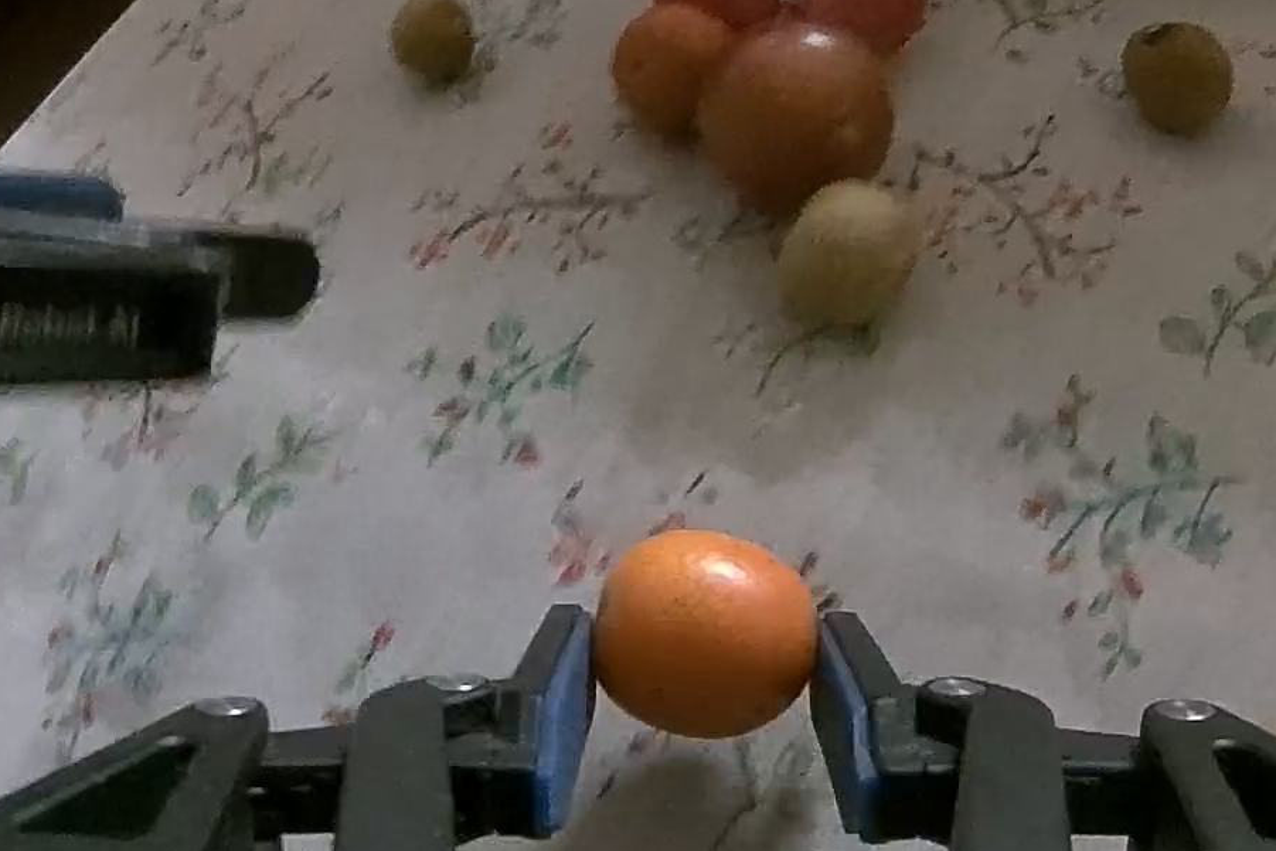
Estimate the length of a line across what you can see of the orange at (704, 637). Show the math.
Physical size ≈ 2.8 cm
Edges: (678, 733), (732, 536)
Size in the image = √((732 − 678)² + (733 − 536)²) = 204 px
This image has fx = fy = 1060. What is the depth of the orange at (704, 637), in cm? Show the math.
Distance = focal length × physical size ÷ size in the image = 1060 × 2.8 ÷ 204 = 14.5 cm
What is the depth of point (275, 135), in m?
0.292
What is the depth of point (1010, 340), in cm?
20.6
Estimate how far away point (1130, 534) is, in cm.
17.8
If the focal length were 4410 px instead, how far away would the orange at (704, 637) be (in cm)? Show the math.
Distance = focal length × physical size ÷ size in the image = 4410 × 2.8 ÷ 204 = 60.5 cm
